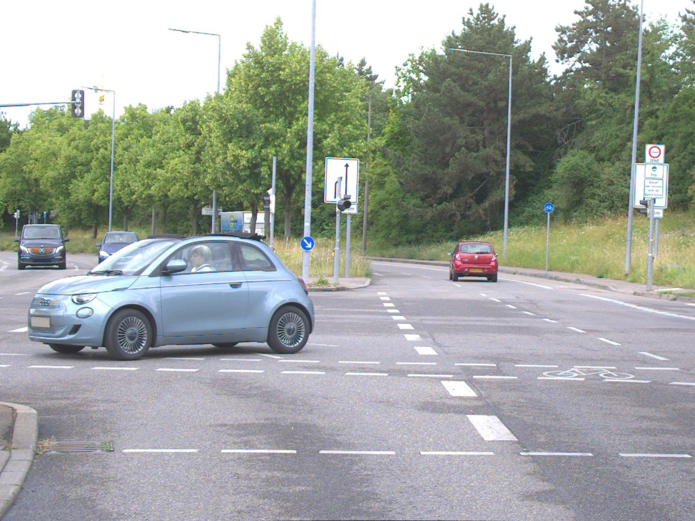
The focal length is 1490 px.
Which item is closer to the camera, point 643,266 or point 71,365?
point 71,365

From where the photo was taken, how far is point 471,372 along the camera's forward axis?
16748mm

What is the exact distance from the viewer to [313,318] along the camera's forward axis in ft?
63.1

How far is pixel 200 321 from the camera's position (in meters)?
18.2

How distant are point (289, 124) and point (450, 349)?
135 feet

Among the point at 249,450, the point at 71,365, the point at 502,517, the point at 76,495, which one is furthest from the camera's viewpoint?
the point at 71,365

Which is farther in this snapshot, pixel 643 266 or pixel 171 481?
pixel 643 266

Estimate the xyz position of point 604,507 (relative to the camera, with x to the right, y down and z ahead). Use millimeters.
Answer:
(1455, 1387, 8399)

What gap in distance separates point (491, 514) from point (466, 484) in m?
0.90

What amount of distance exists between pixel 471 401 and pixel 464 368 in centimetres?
350

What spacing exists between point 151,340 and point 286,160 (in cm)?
3470

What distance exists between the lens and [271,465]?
9.74 metres

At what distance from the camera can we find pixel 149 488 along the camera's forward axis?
8919mm

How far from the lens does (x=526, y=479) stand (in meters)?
9.30

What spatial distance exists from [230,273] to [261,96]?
44.7m

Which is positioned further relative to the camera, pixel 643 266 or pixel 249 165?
pixel 249 165

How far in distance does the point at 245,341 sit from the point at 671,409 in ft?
22.1

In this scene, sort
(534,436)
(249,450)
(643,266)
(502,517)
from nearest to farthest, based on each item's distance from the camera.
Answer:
(502,517) → (249,450) → (534,436) → (643,266)

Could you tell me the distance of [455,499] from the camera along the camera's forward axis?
8.57 meters

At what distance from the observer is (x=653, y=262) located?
56.8m

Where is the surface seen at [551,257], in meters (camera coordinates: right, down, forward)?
(9.99, -0.15, 72.63)

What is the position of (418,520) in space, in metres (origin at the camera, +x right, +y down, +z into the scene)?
(0.38, 1.38, 7.99)

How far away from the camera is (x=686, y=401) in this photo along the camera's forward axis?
550 inches
